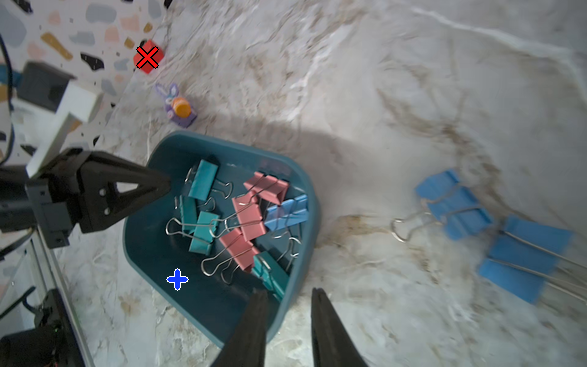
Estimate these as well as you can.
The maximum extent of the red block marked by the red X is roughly 2.5in.
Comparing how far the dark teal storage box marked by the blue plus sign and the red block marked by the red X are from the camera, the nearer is the dark teal storage box.
